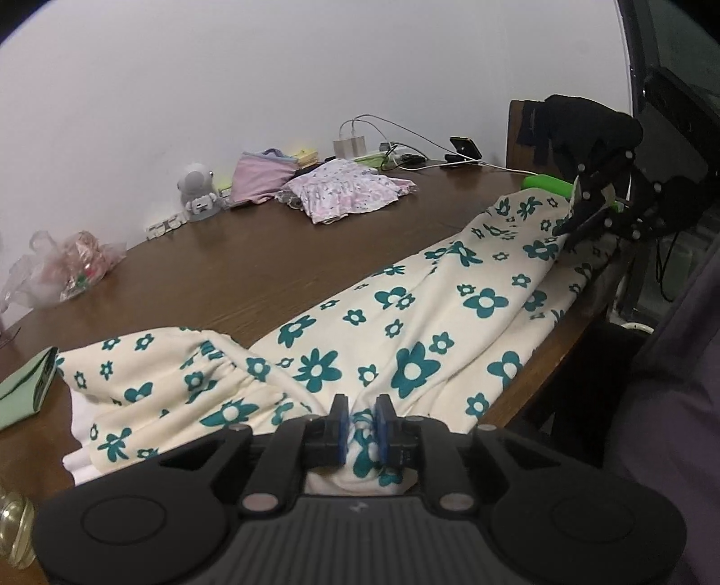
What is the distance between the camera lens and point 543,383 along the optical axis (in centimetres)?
17.9

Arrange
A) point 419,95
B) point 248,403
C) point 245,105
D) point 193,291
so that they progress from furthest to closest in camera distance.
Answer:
1. point 419,95
2. point 245,105
3. point 193,291
4. point 248,403

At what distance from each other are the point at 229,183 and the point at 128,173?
258 millimetres

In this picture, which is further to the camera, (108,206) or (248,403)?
(108,206)

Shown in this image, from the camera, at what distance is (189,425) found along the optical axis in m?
0.158

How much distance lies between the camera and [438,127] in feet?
3.215

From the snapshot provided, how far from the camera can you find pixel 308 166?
2.492 feet

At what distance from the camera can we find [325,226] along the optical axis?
0.473 metres

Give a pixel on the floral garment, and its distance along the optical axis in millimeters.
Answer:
(405, 324), 187 millimeters

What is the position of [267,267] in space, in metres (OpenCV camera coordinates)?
(-0.113, -0.062, 0.388)

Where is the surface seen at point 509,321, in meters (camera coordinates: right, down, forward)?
(0.094, 0.001, 0.198)

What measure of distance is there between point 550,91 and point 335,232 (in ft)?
3.915

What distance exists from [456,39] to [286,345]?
1258mm

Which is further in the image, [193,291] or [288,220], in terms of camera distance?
[288,220]

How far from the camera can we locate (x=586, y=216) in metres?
0.226

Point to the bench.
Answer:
(225,270)

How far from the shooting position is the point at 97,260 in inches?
19.60

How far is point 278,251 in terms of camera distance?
1.391 ft

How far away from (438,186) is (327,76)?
0.492m
